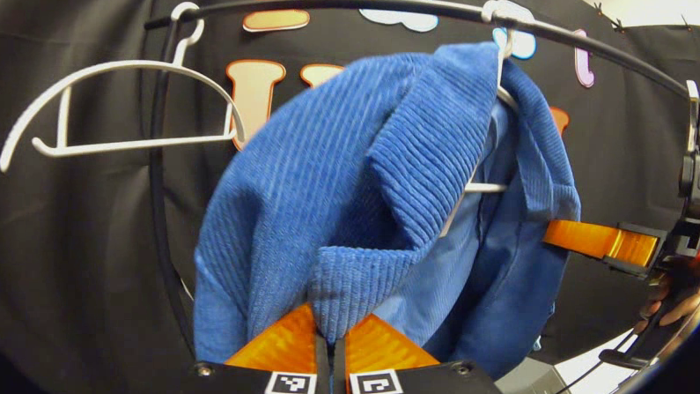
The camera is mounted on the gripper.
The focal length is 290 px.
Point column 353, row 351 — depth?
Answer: 9.3 centimeters.
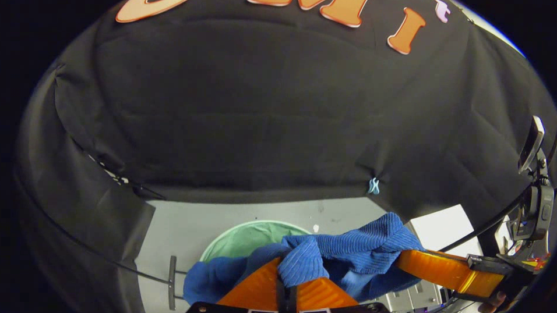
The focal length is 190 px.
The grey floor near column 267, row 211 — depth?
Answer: 107.1 centimeters.
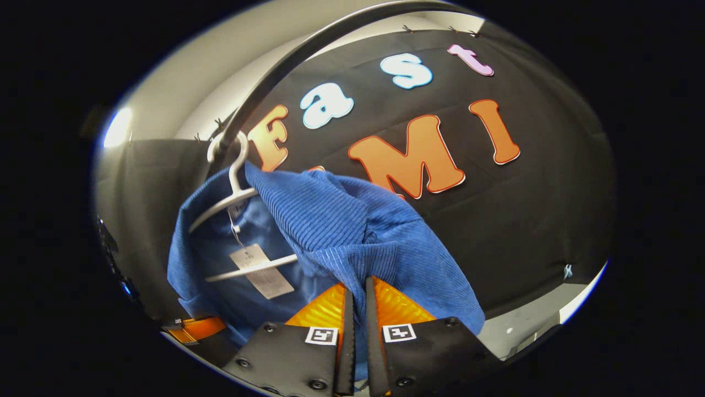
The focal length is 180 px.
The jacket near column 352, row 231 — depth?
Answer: 15.4 centimeters.
